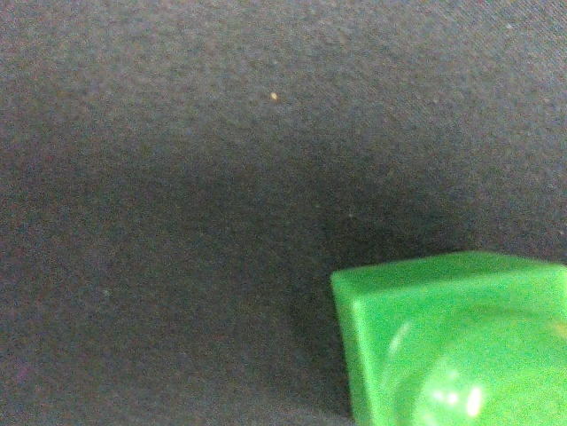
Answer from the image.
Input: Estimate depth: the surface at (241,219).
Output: 115 millimetres
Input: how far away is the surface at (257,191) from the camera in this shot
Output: 115 millimetres
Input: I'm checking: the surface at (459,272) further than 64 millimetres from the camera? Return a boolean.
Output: True
